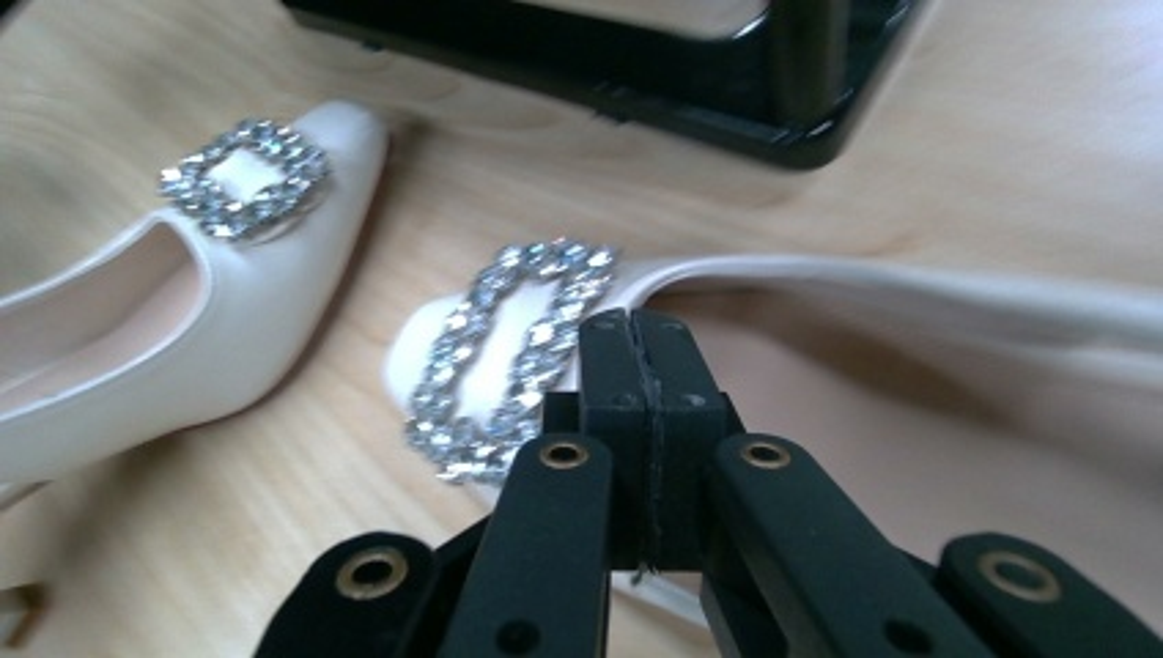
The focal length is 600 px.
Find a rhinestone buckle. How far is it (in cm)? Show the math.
Pixel: (470, 448)
Edge pixels: (442, 478), (555, 243)
Size in the image = sqrt((555 - 442)**2 + (478 - 243)**2) = 261 px
Real size ~ 7.3 cm
Depth = focal length * real size / size in the image = 600 * 7.3 / 261 = 16.8 cm
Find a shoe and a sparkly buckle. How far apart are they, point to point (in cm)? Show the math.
Shoe: pixel (245, 272), depth ~ 16.9 cm
Sparkly buckle: pixel (240, 220), depth ~ 16.9 cm
Difference across the image ~ 1.5 cm
Depth difference = 16.9 - 16.9 = 0.0 cm
Straight-line distance = sqrt(difference across the image**2 + depth difference**2) = sqrt(1.5**2 + 0.0**2) = 1.5 cm
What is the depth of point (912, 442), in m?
0.129
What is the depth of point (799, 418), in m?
0.139
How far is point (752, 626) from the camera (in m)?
0.066
